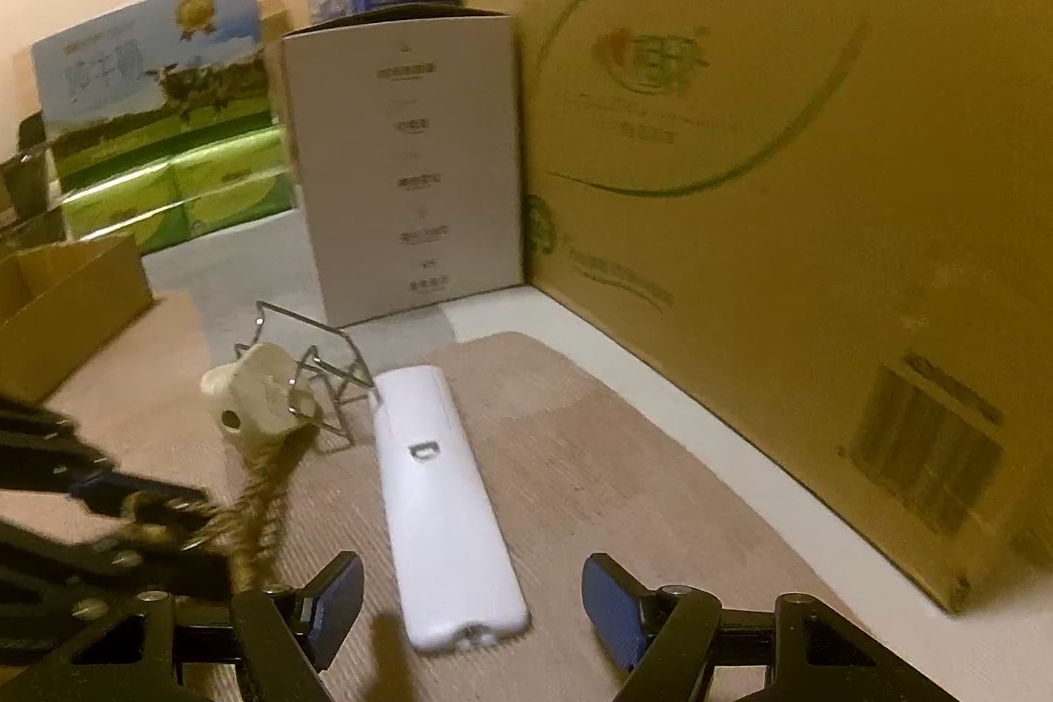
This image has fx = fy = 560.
Which half of the photo should I crop off to remove the part of the large cardboard box at column 807, row 215, right or left? -> Right.
If the white casing at column 444, row 504 were pushed toward the left edge of the photo, would it get horizontally farther from the blurred clip at column 259, row 504? -> No.
